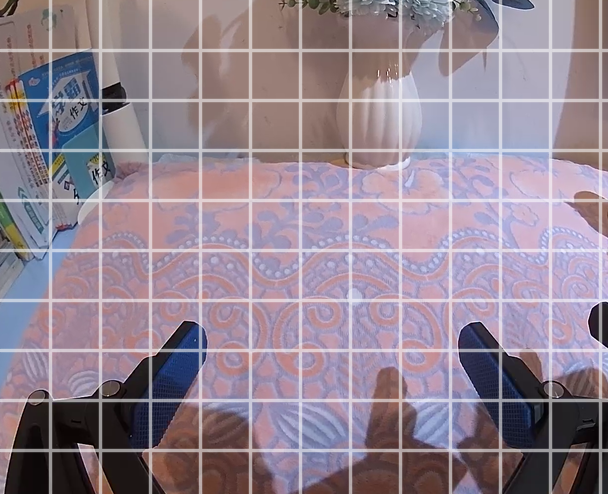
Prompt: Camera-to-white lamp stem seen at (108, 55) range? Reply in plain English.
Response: Seen from the camera, the white lamp stem seen at (108, 55) lies at a depth of 0.247 meters.

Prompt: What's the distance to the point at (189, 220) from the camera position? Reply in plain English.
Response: Looking through the camera, the point at (189, 220) is about 0.256 meters away.

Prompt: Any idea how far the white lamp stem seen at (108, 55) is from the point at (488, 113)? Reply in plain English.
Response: The real-world distance between the white lamp stem seen at (108, 55) and the point at (488, 113) is approximately 0.484 meters.

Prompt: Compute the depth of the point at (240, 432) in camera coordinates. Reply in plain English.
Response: Judging by eye, the point at (240, 432) is 0.125 meters from the camera.

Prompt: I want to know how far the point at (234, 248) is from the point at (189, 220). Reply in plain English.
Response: The point at (234, 248) and the point at (189, 220) sit about 0.061 meters from each other.

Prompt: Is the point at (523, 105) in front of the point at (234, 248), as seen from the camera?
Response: No.

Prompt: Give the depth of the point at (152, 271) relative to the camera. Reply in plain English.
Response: The point at (152, 271) appears at a camera distance of 0.210 meters.

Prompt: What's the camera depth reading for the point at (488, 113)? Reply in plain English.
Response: The point at (488, 113) lies at roughly 0.320 meters from the camera.

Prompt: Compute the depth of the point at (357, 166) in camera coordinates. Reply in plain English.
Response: Measured from the camera, the point at (357, 166) is 0.315 meters away.

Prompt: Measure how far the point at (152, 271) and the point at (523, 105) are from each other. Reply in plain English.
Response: The distance of the point at (152, 271) from the point at (523, 105) is about 0.471 meters.

